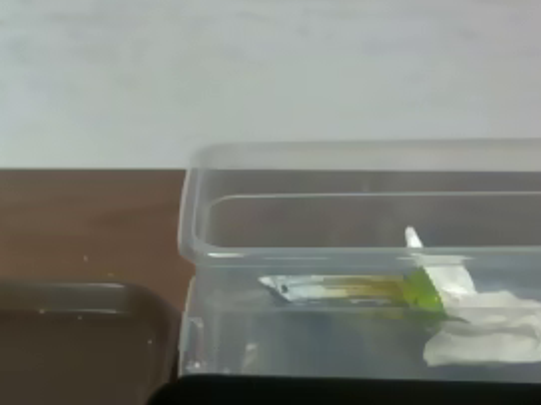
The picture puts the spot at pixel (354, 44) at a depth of 585 mm.
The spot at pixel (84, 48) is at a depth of 578 mm.
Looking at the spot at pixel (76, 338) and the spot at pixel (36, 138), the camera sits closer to the spot at pixel (76, 338).
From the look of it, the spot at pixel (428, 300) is 301 mm from the camera.
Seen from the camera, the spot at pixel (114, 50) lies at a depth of 580 mm.
